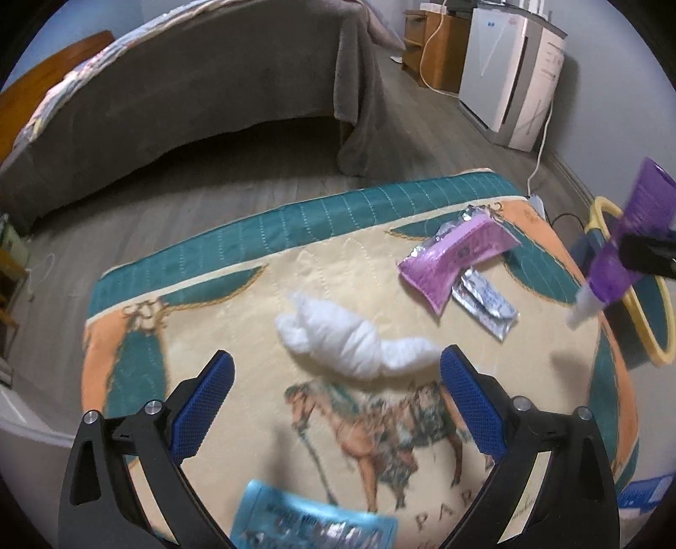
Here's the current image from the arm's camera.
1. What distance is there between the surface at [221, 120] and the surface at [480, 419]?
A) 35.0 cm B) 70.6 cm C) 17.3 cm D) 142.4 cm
B
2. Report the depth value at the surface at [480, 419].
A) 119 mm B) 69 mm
B
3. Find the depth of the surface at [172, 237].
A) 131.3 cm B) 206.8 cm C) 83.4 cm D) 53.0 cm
D
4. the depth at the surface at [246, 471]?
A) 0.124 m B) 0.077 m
A
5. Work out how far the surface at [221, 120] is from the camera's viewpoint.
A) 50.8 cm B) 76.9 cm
A
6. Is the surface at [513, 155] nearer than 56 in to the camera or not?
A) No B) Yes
B
